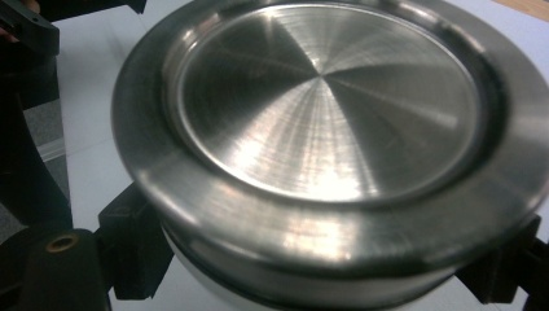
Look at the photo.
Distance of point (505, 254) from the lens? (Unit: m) 0.071 metres
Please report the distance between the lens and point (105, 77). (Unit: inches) 11.6 inches
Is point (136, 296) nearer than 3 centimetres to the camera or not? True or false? false
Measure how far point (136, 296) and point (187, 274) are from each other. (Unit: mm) 97 millimetres
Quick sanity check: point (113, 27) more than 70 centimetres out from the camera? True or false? false
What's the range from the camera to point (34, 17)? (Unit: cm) 17.0 centimetres
